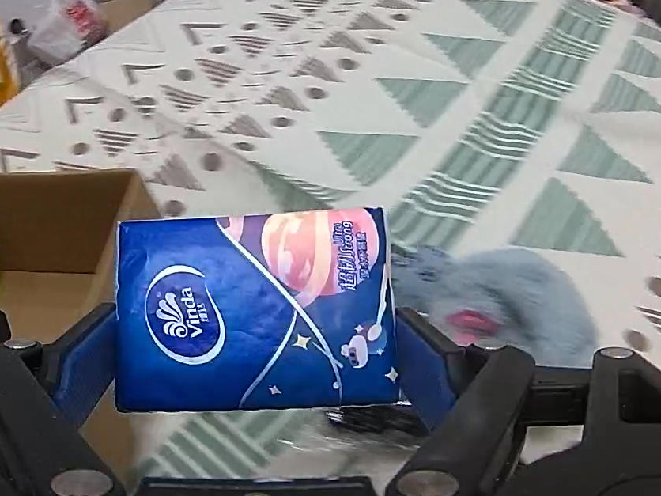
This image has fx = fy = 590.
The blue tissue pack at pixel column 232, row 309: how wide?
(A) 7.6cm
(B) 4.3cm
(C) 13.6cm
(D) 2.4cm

B

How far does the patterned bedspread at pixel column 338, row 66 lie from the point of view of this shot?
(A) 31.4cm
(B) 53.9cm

B

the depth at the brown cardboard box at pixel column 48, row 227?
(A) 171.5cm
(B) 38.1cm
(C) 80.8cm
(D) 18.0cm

B

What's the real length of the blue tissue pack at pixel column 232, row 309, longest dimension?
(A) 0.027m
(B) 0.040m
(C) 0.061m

C

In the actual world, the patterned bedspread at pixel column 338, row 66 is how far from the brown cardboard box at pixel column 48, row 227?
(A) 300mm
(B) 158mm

A

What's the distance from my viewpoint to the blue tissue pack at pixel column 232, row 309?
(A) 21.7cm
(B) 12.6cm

B

